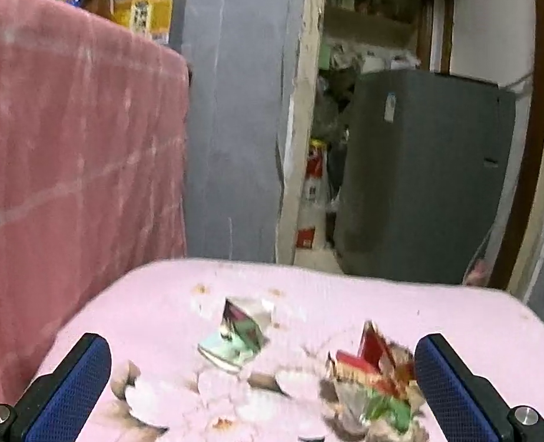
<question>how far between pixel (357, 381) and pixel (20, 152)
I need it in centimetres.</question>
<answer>24.0 cm</answer>
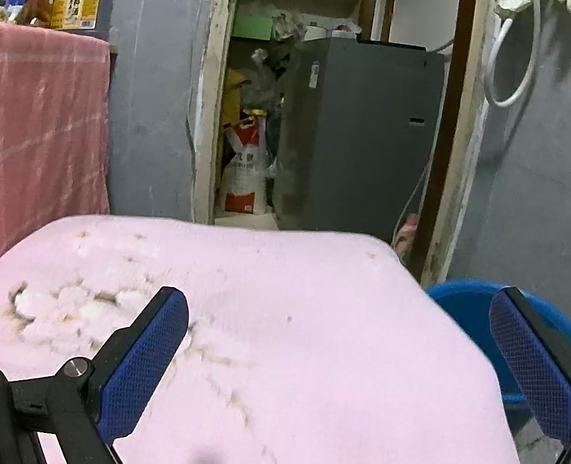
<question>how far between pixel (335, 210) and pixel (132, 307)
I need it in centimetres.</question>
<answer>109.7 cm</answer>
